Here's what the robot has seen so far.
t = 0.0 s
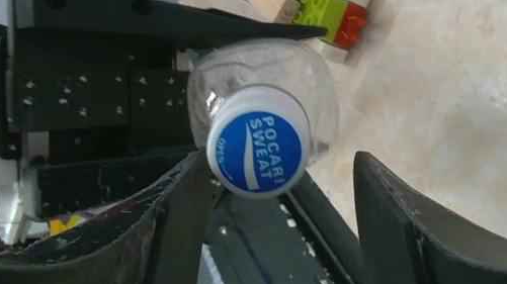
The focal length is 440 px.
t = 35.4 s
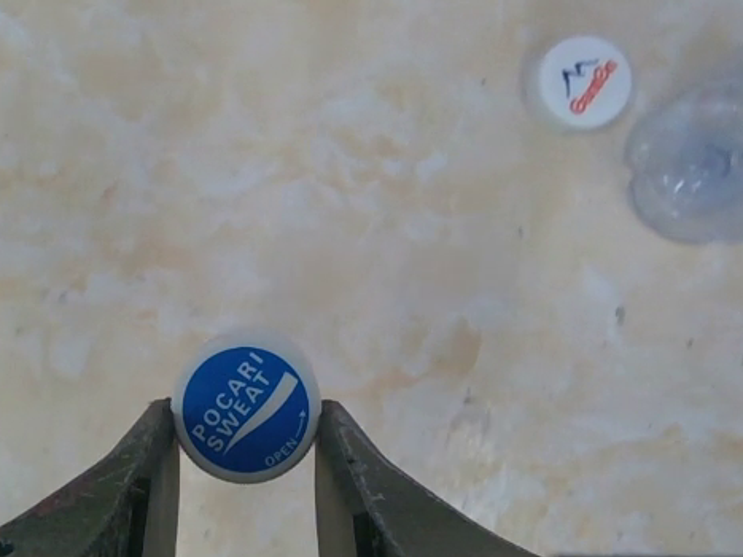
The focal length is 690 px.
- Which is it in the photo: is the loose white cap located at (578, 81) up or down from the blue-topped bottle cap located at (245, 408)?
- up
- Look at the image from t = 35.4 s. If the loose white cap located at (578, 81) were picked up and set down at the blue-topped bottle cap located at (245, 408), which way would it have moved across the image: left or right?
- left
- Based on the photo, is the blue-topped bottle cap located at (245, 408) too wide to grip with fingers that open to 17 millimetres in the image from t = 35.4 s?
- yep
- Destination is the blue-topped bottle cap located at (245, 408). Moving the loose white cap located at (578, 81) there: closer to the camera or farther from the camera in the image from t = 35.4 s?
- closer
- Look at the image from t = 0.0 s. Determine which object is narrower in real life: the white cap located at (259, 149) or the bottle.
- the white cap
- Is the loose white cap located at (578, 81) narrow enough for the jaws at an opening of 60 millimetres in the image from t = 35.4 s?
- yep
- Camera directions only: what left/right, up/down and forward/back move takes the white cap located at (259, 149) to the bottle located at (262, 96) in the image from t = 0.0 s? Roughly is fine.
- 1 millimetre to the right / 15 millimetres up / 4 millimetres forward
